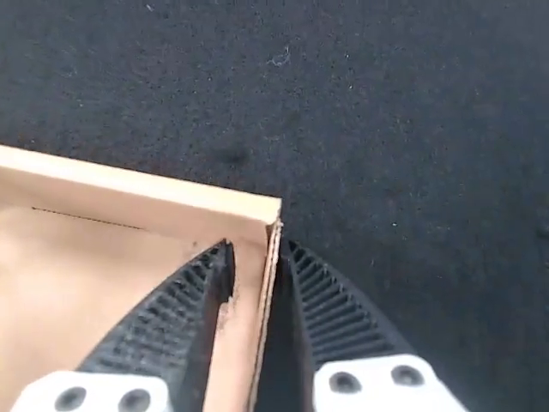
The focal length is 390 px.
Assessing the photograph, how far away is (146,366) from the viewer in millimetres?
82

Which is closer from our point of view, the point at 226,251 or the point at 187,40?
the point at 226,251

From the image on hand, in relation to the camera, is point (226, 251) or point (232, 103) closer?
point (226, 251)

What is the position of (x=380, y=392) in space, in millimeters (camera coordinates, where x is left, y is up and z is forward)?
(-21, -36, 74)

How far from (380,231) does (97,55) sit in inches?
6.09

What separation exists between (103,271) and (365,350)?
0.102 meters

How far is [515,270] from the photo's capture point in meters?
0.154

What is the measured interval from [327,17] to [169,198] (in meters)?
0.129

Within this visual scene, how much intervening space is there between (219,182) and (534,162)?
0.445ft

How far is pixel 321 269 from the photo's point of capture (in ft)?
0.381

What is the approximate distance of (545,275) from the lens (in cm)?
15.3

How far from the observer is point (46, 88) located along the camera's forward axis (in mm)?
182

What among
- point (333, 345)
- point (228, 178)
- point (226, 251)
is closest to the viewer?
point (333, 345)

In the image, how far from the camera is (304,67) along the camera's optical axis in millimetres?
183

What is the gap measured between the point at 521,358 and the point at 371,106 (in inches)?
4.58

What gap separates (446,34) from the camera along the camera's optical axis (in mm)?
188

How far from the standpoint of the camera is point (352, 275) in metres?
0.154

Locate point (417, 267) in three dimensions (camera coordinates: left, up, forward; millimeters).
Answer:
(-59, -26, 155)

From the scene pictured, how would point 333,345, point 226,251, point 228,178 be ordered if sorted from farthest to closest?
1. point 228,178
2. point 226,251
3. point 333,345

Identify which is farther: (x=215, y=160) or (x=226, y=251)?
(x=215, y=160)

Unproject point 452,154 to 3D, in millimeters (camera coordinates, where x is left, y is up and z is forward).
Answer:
(-79, 20, 169)

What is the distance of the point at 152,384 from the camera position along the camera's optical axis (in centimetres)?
7.5
